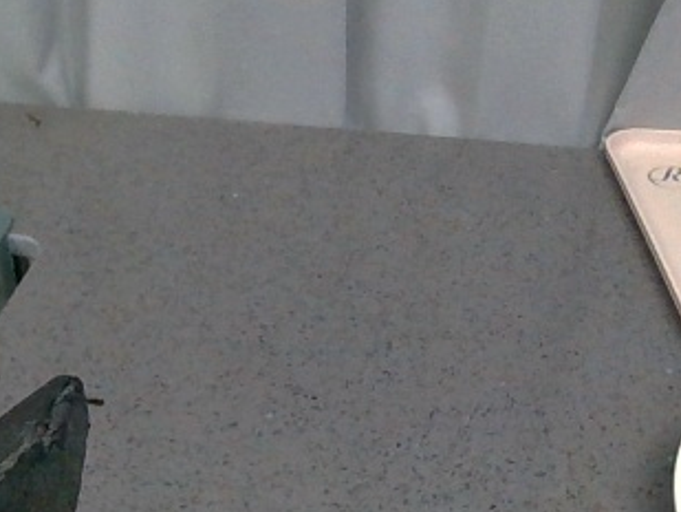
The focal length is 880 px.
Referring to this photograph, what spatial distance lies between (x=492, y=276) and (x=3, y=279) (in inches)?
11.51

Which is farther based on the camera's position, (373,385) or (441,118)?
(441,118)

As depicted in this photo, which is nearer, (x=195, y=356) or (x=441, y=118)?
(x=195, y=356)

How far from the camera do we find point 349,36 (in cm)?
65.6

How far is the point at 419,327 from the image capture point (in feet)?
1.624

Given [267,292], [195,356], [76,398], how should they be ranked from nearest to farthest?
[76,398] < [195,356] < [267,292]

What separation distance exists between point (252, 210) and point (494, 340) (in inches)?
7.62

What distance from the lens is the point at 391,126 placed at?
694mm

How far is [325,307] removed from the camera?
0.506 metres

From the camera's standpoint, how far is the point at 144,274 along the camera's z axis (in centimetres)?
52.5

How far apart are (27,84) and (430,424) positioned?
453 millimetres

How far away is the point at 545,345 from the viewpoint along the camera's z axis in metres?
0.488

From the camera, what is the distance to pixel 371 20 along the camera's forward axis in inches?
25.42

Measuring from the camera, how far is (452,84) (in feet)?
2.190

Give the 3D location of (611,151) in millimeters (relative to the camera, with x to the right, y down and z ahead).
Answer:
(208, -80, 668)

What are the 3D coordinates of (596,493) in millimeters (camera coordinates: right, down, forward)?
(117, 109, 401)

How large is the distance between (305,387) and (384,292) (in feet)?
0.315

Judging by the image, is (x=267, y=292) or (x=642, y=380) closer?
(x=642, y=380)

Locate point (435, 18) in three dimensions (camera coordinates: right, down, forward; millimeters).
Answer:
(69, -173, 639)

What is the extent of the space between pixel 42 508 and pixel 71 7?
63.6 cm

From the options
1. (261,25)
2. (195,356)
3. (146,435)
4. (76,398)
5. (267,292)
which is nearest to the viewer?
(76,398)

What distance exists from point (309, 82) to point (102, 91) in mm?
165

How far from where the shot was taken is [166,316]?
49.3 centimetres
